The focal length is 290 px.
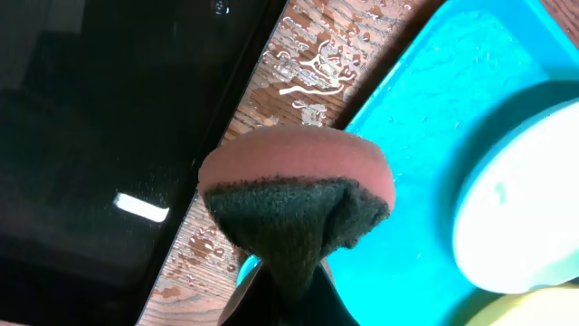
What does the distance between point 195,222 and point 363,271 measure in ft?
0.496

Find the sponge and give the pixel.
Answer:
(298, 181)

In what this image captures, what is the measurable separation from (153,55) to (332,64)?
111mm

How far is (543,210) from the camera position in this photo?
0.245 m

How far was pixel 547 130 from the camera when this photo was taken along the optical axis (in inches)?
8.17

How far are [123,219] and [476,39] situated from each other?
0.276m

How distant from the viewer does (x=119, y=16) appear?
163 millimetres

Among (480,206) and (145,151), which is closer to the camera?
(145,151)

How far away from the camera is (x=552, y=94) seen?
221 millimetres

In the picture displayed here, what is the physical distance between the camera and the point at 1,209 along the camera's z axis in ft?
0.640

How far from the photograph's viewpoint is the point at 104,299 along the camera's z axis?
22.0cm

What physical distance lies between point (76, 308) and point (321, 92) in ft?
0.754

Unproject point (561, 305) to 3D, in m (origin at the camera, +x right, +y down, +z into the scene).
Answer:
(0.257, 0.135, 0.278)

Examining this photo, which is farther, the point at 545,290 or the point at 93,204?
the point at 545,290

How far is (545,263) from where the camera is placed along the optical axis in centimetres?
26.9

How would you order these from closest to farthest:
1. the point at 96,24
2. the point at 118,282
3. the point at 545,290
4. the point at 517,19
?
1. the point at 96,24
2. the point at 517,19
3. the point at 118,282
4. the point at 545,290

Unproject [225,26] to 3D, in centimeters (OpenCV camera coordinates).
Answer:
(-3.9, -8.1, 17.3)

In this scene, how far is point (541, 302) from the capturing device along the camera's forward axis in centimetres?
27.9
